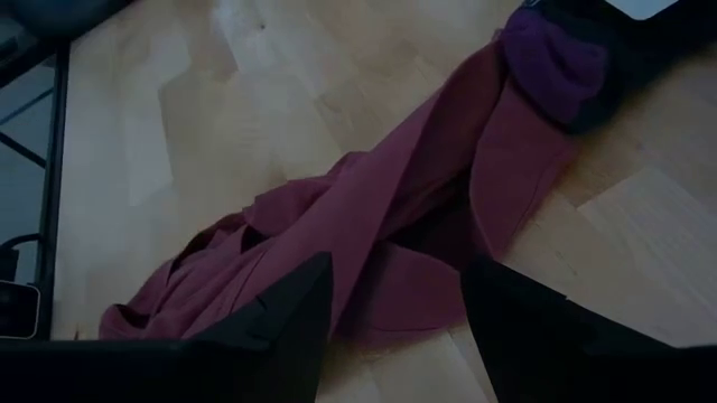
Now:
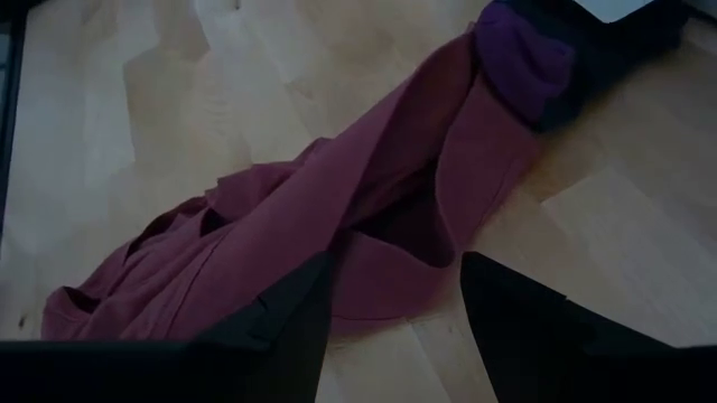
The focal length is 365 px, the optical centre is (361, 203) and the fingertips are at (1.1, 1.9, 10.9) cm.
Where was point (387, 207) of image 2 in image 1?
[422, 218]
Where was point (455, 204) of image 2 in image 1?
[490, 212]
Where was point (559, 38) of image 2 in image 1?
[592, 41]
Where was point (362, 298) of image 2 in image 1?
[400, 309]
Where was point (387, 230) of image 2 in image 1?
[423, 241]
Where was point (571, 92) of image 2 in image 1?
[605, 93]
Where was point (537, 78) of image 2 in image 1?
[569, 82]
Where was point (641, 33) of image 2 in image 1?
[678, 28]
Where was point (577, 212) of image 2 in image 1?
[616, 214]
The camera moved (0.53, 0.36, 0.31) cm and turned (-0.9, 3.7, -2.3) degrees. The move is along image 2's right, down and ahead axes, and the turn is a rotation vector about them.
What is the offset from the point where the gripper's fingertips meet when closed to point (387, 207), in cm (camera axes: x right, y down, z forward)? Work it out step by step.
Match in image 1: (422, 218)
Lens distortion: small, but there's too little parallax to triangulate reliably
Depth by eye ≈ 16.7 cm
Right of the camera = (x - centre x) * depth / focal length = (387 - 361) * 16.7 / 365 = 1.2 cm
Down from the camera = (y - centre y) * depth / focal length = (207 - 203) * 16.7 / 365 = 0.2 cm
From the fingertips = (right, down, depth) - fingertips = (1.2, 0.2, 16.7) - (1.1, 1.9, 10.9) = (0.1, -1.7, 5.8) cm
Is that point where the fingertips would close? no
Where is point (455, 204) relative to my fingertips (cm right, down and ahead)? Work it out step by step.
Match in image 1: (490, 212)
Lens distortion: small
With the camera's turn undone = (490, 212) rotated by (0.9, -3.7, 2.3) degrees = (464, 211)
Parallax in x = 464 - 455 = 9 px, too small to triangulate
Depth by eye ≈ 16.6 cm
Right of the camera = (x - centre x) * depth / focal length = (455 - 361) * 16.6 / 365 = 4.3 cm
Down from the camera = (y - centre y) * depth / focal length = (204 - 203) * 16.6 / 365 = 0.0 cm
From the fingertips = (right, down, depth) - fingertips = (4.3, 0.0, 16.6) - (1.1, 1.9, 10.9) = (3.2, -1.9, 5.7) cm
Is that point where the fingertips would close? no
